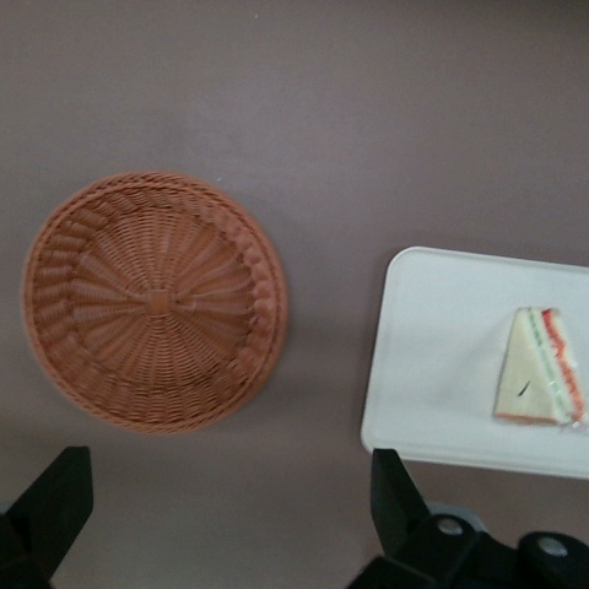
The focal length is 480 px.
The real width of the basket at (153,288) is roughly 28.8 cm.
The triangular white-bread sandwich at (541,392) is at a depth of 58.1 cm.
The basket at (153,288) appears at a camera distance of 56.0 cm.
